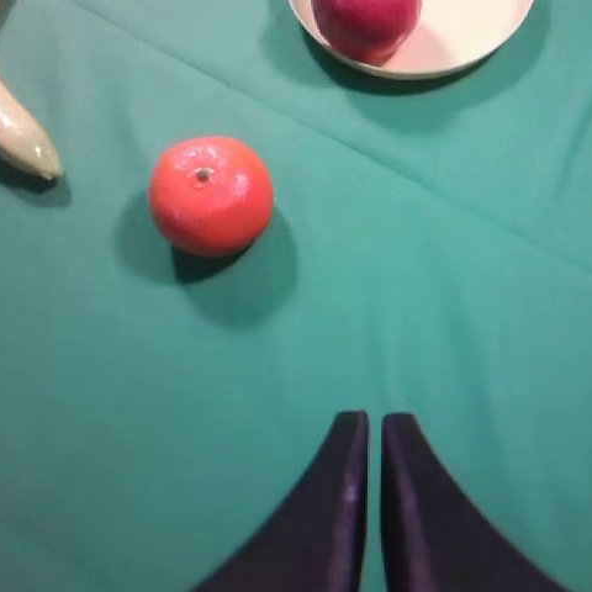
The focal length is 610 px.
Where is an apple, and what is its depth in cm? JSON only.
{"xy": [364, 30], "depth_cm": 39.4}
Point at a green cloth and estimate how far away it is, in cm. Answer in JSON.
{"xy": [512, 253], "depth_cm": 39.8}
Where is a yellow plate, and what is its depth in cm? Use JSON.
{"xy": [458, 31], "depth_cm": 44.6}
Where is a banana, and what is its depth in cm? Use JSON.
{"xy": [8, 128], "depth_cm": 39.5}
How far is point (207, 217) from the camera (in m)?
0.351
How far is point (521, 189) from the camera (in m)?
0.412
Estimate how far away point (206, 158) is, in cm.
35.6
